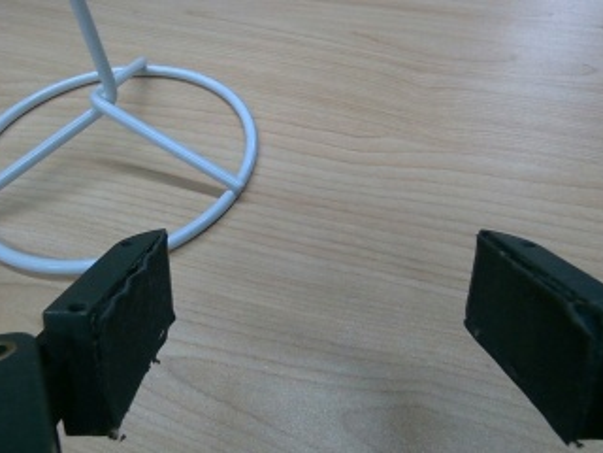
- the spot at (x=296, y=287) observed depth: 15 centimeters.
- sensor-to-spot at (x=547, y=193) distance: 18 centimeters.
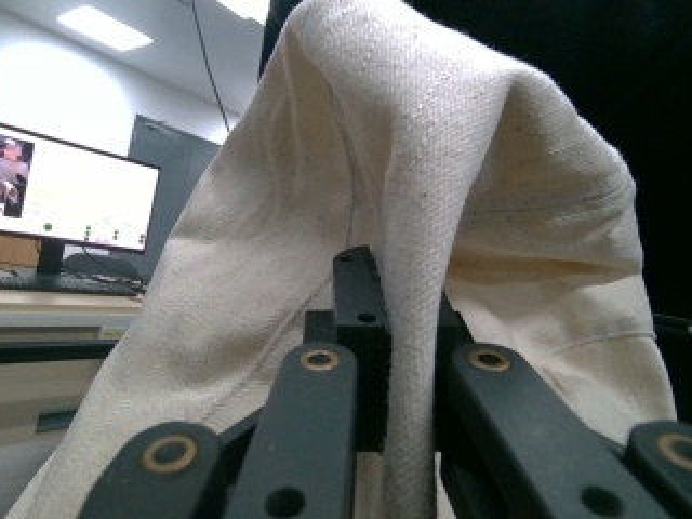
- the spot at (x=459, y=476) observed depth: 7 centimeters.
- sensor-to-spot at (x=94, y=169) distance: 166 centimeters.
